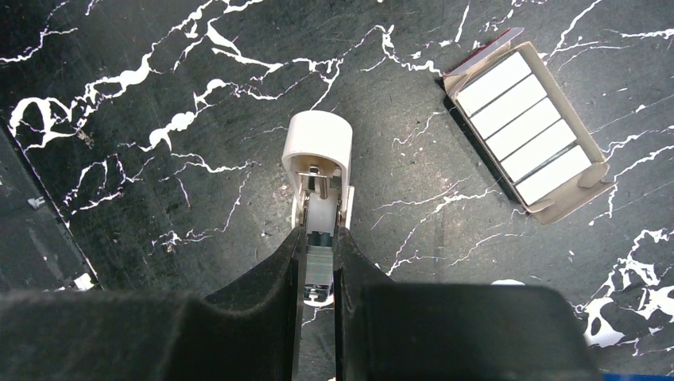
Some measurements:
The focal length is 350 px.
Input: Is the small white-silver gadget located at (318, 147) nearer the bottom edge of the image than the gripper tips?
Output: no
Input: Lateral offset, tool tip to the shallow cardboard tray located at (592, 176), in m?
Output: right: 0.129m
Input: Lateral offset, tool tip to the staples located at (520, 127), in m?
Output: right: 0.096m
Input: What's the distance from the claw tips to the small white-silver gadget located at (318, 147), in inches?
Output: 2.2in
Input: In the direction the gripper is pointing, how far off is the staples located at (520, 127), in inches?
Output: 1.8in
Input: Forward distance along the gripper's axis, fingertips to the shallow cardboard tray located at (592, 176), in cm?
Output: 2.6cm
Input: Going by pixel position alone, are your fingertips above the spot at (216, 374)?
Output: yes
